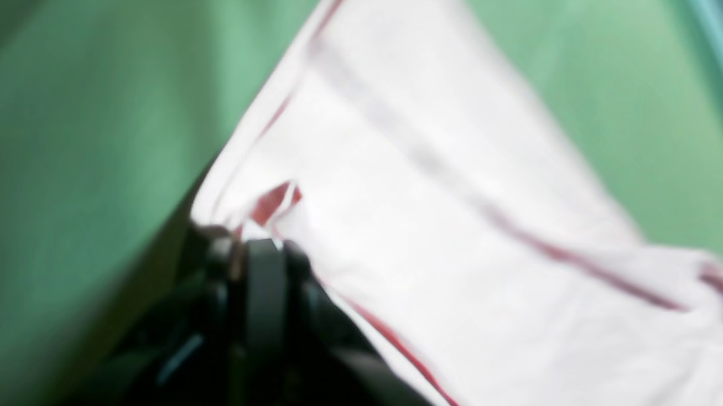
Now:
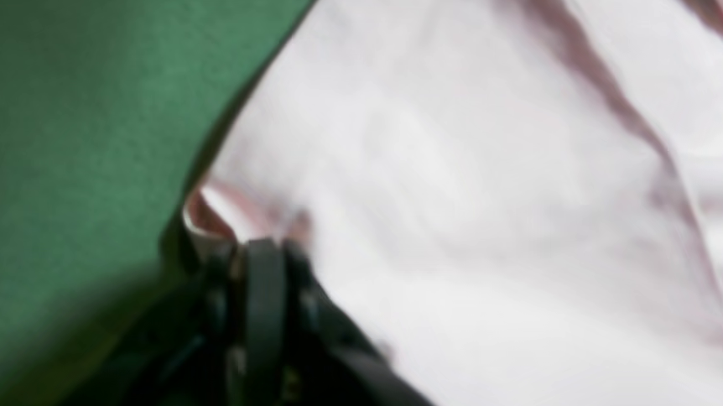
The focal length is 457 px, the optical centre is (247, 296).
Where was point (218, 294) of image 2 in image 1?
on the gripper
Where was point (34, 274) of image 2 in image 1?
out of view
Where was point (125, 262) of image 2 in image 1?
out of view
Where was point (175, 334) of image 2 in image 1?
on the gripper
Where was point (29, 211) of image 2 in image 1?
out of view
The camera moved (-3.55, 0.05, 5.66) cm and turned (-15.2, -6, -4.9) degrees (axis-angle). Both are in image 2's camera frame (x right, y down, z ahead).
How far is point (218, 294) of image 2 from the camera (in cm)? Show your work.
Match in image 1: it moves with the camera, so can't triangulate
Depth by eye ≈ 9.7 cm
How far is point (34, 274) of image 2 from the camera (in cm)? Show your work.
Match in image 1: out of view, so can't triangulate
Depth by eye ≈ 12.5 cm
